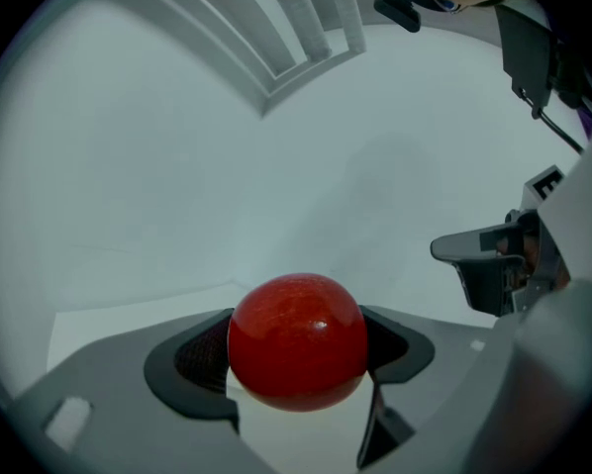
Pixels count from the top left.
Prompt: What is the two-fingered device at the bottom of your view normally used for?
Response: Gripping and holding objects

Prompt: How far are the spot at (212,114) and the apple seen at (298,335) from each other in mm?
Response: 691 mm

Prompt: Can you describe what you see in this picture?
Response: A shiny, round red object is held between the dark-padded fingers of a gripper, in front of a pale surface, with other dark mechanical parts at the right.

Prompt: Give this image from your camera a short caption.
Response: Gripper holding a round red object

